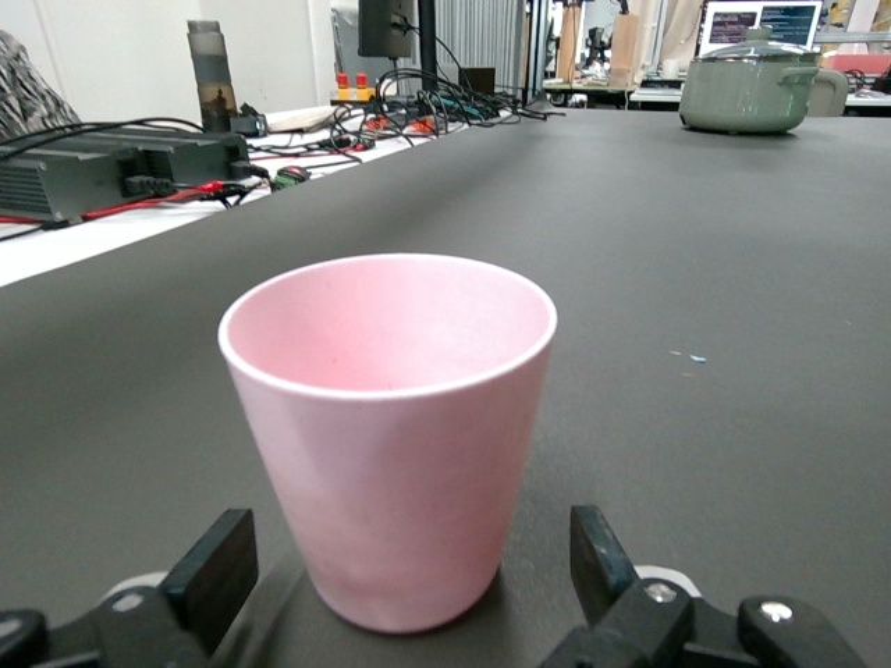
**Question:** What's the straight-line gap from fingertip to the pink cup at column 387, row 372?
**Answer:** 53mm.

